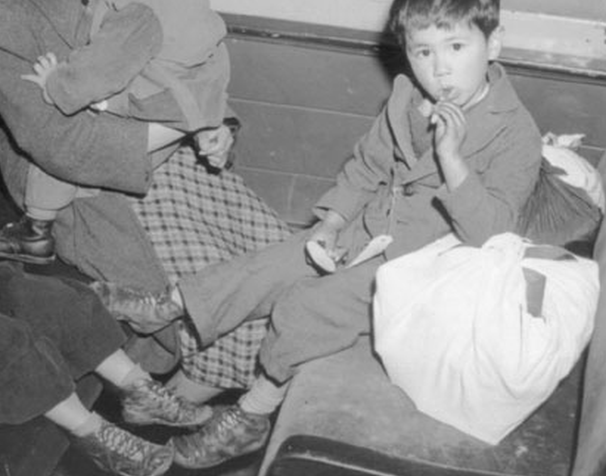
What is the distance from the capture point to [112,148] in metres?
2.51

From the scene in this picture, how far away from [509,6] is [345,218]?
2.92ft

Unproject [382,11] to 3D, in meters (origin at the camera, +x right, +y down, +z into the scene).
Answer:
(0.24, -0.69, 3.03)

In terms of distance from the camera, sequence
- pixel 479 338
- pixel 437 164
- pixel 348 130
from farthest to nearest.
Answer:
pixel 348 130
pixel 437 164
pixel 479 338

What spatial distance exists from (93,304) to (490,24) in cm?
119

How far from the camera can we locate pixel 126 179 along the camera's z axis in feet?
8.41

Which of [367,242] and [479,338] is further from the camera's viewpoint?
[367,242]

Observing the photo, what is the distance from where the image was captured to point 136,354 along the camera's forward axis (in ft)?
9.02

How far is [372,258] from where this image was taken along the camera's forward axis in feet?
8.23

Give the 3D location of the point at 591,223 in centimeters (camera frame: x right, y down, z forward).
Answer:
(74, -4, 259)

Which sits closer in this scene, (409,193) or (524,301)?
(524,301)

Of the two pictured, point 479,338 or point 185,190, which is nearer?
point 479,338

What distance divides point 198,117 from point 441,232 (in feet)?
2.26

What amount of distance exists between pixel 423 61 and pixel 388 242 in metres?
0.45

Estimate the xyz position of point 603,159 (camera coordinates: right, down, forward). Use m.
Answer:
(0.82, -0.21, 2.76)

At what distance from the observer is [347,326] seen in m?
2.48

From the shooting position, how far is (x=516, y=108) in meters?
2.42

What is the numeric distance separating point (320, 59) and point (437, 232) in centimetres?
86

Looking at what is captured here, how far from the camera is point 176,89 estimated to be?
8.32 ft

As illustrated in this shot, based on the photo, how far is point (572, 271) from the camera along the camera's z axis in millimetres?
2207

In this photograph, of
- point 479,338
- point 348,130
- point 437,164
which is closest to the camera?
point 479,338

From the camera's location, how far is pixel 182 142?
9.21ft

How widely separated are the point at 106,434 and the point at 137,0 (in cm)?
110
